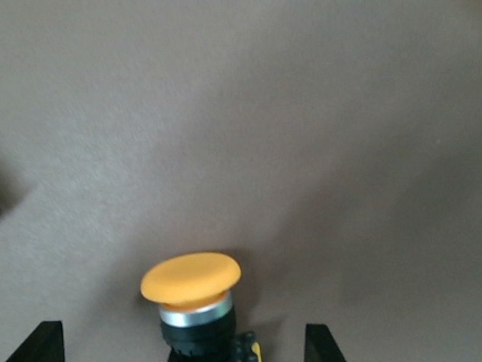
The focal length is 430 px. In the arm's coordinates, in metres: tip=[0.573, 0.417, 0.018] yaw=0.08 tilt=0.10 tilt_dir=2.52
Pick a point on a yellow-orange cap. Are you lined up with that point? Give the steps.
Yellow-orange cap: pixel (196, 279)
Going straight down, the gripper lands at: (188, 336)
Gap right in the image ~ 0.004 m
Gap up in the image ~ 0.026 m
Image right, in the arm's axes = (cos(yaw), sin(yaw)) = (cos(0.08), sin(0.08)) = (0.997, 0.080)
Image up, in the arm's axes = (-sin(yaw), cos(yaw)) = (-0.080, 0.997)
Move = gap right * image right + gap up * image up = 0.004 * (0.997, 0.080) + 0.026 * (-0.080, 0.997) = (0.002, 0.026) m
Target = tip + move = (0.573, 0.417) + (0.002, 0.026) = (0.575, 0.443) m
Length of the move = sqrt(0.002**2 + 0.026**2) = 0.026 m
Lined up (within 0.02 m)? 0.026 >= 0.02, so no
